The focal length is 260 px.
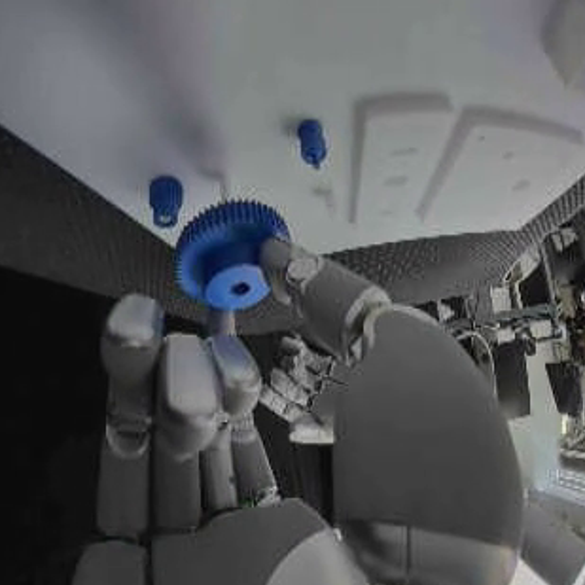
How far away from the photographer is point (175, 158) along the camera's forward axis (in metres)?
0.131

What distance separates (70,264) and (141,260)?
0.074m

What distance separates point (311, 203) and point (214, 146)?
8.7 cm

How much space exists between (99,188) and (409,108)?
0.180 meters

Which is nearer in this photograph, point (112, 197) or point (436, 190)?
point (112, 197)

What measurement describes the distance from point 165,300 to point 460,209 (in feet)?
1.206

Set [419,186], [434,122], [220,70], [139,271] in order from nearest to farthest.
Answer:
[220,70] < [434,122] < [419,186] < [139,271]

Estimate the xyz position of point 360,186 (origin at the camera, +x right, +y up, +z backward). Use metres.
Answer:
(0.048, 0.061, -0.177)

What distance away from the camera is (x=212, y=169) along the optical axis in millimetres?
148

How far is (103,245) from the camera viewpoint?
18.8 centimetres

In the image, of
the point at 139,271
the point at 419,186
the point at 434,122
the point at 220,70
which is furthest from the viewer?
the point at 139,271

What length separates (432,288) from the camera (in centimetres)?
47.3

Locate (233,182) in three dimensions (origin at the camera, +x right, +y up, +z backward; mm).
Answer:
(-37, 59, -162)

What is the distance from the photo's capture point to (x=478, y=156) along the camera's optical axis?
0.472 ft

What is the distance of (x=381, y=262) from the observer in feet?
1.084

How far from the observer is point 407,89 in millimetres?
111

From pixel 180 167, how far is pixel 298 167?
7.1cm

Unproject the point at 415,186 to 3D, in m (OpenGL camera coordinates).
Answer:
(0.092, 0.067, -0.179)

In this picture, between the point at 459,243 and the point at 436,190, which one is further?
the point at 459,243

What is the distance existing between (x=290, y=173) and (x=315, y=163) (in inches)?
1.45

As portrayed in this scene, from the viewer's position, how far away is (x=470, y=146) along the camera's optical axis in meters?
0.137

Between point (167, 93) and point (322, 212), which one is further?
point (322, 212)

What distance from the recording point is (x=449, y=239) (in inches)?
10.92
